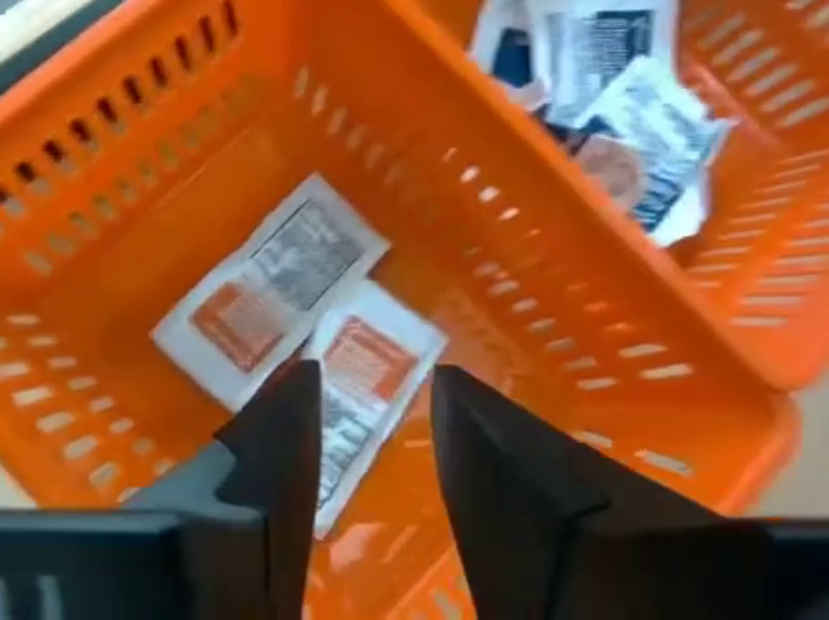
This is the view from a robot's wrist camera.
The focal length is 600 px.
1. How far past the fingertips, in the pointing direction, is the orange label at [370, 364], in cm? Roughly is fine.
5 cm
